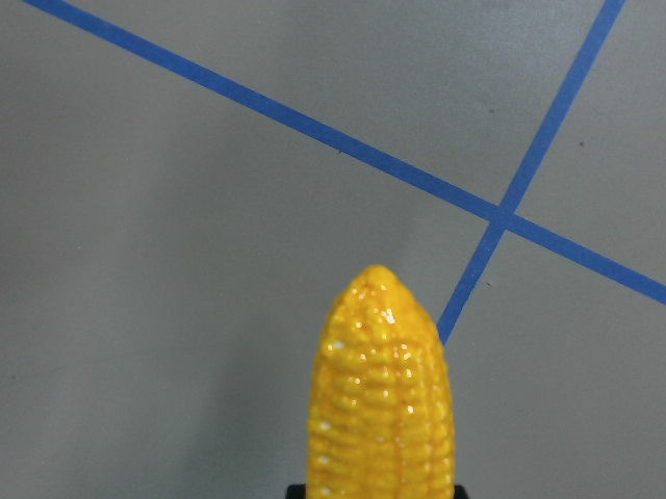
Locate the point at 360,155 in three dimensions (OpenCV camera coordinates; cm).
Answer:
(1.6, -5.4, 28.1)

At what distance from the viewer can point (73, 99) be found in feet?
0.939

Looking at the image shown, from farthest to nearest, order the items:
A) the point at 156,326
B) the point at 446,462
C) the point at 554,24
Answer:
the point at 156,326, the point at 554,24, the point at 446,462

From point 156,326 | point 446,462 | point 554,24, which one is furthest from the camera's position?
point 156,326

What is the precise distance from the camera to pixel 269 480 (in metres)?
0.310

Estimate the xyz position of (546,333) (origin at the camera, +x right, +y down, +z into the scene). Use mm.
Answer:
(129, 52, 289)

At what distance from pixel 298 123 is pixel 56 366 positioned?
0.218 meters

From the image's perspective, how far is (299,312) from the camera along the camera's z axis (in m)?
0.296

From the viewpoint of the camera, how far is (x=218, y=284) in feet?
0.971

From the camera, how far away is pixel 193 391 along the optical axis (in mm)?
306

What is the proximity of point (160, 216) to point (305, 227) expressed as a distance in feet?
0.291

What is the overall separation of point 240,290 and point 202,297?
0.97 inches

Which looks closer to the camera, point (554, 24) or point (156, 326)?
point (554, 24)

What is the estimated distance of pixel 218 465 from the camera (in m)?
0.311

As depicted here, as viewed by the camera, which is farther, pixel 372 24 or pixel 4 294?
pixel 4 294

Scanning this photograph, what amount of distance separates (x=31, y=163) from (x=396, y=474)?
0.910ft

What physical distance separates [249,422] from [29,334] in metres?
0.151

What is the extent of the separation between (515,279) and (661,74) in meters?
0.140

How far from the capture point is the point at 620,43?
10.54 inches

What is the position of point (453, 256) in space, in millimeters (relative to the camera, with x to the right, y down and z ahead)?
(72, 5, 287)

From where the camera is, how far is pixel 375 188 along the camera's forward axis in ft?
0.932

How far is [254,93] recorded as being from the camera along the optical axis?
28.1cm

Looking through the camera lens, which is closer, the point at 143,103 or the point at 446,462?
the point at 446,462
